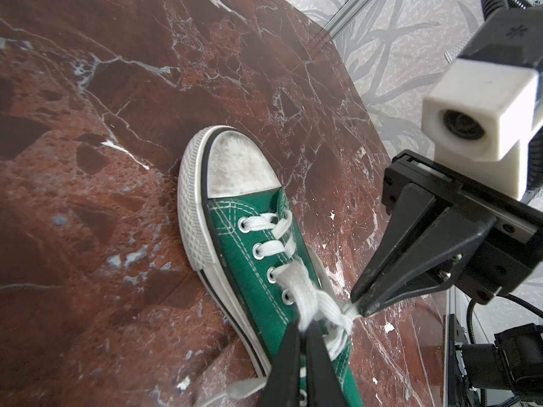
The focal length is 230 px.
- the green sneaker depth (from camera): 14.5 cm.
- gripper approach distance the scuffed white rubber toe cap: 8.7 cm.
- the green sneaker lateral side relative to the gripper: Left.
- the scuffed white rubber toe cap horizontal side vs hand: Left.
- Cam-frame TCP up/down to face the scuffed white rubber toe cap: Up.
